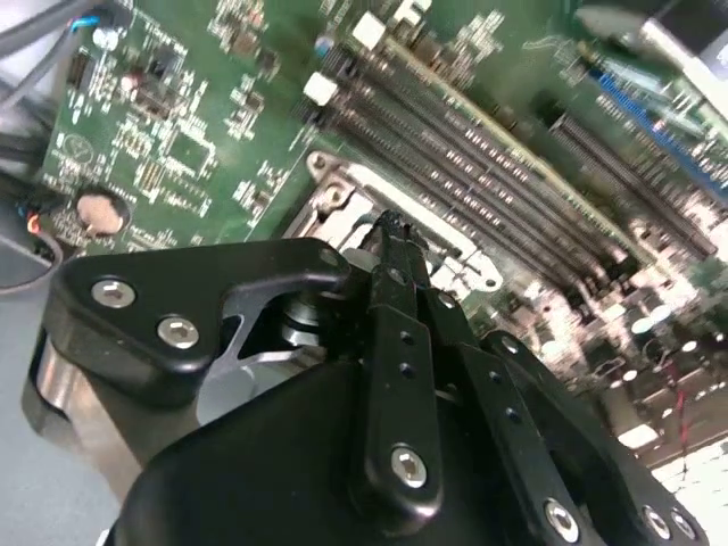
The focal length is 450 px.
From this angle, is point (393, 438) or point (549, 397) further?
point (549, 397)

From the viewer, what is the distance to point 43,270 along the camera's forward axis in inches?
8.37

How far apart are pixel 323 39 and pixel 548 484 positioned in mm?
143

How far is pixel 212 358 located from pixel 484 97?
0.447 feet

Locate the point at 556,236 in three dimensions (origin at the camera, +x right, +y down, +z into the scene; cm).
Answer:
(8.2, -1.5, 18.9)

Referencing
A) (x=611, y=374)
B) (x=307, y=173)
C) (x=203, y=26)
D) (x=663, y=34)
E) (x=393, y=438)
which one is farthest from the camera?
(x=611, y=374)

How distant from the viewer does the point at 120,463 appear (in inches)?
2.50

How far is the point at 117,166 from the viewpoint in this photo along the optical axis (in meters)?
0.191

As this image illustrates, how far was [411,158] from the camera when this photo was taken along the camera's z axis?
17.4 centimetres

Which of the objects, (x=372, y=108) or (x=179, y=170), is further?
(x=179, y=170)

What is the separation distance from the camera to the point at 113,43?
6.38 inches

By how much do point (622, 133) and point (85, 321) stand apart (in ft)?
0.583

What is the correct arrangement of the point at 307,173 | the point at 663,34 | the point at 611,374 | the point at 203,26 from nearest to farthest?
1. the point at 663,34
2. the point at 203,26
3. the point at 307,173
4. the point at 611,374

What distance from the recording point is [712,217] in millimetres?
179

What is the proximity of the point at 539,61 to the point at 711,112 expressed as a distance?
7.2cm

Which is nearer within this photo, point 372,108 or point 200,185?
point 372,108

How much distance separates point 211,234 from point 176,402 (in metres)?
0.147

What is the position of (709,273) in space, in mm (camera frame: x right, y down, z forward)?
(151, 1, 194)

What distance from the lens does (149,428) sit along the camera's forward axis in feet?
0.215

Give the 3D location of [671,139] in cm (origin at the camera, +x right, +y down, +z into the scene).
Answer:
(11.1, -4.7, 15.9)

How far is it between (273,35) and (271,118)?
0.029 m

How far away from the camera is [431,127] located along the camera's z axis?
167 millimetres

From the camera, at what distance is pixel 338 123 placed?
167 millimetres
